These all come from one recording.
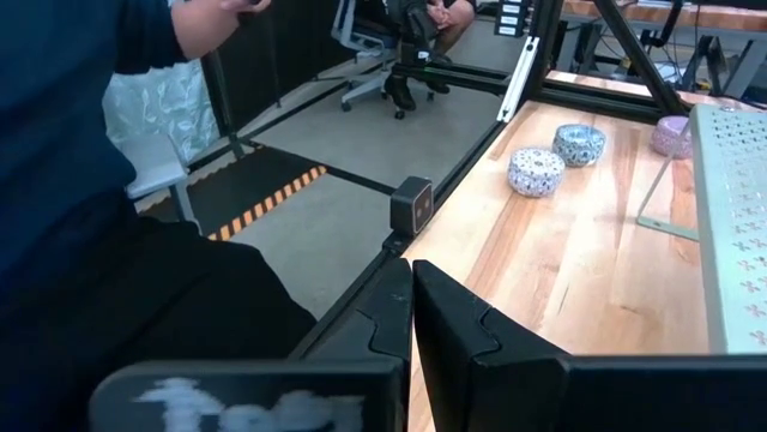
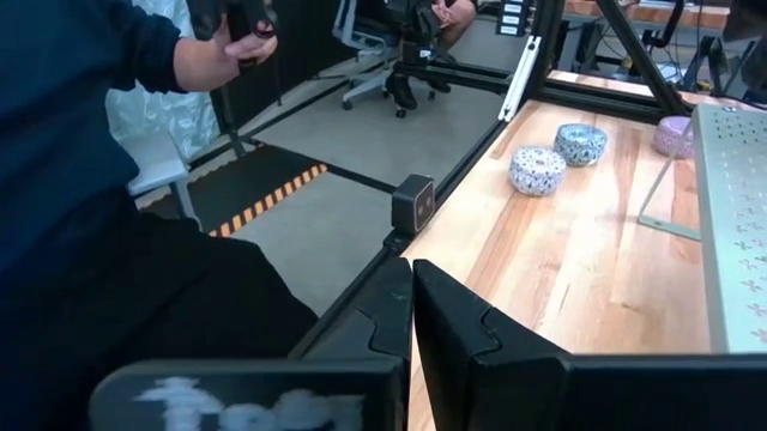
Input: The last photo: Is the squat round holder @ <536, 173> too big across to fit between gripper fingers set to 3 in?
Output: no
